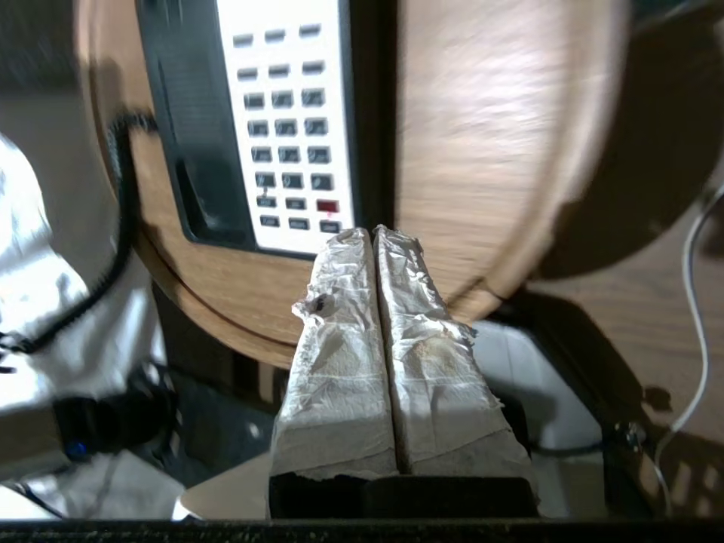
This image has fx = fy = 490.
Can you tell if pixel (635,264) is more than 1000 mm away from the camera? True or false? false
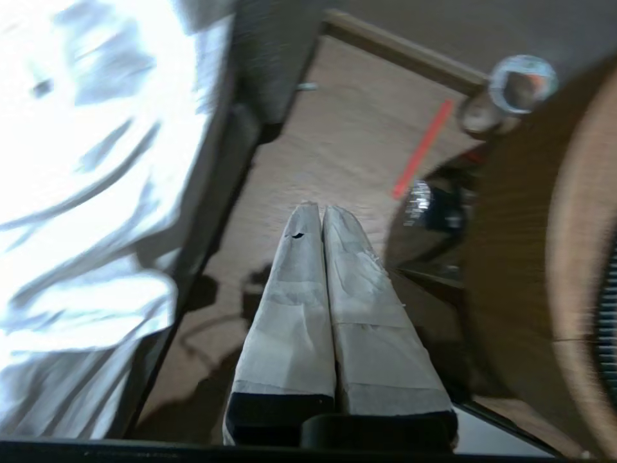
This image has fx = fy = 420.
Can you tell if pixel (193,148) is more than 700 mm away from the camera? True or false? false
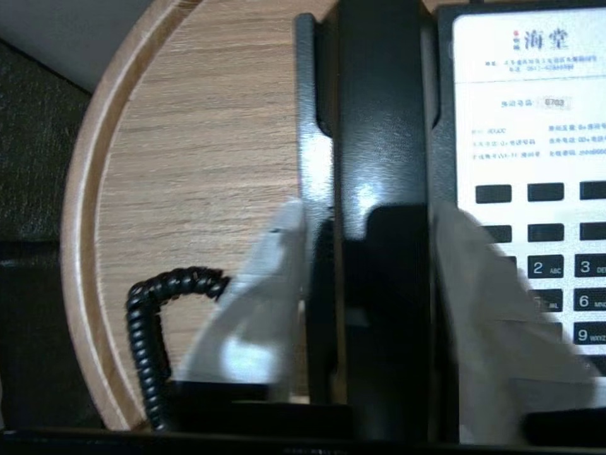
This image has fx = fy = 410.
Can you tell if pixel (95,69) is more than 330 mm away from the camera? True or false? true
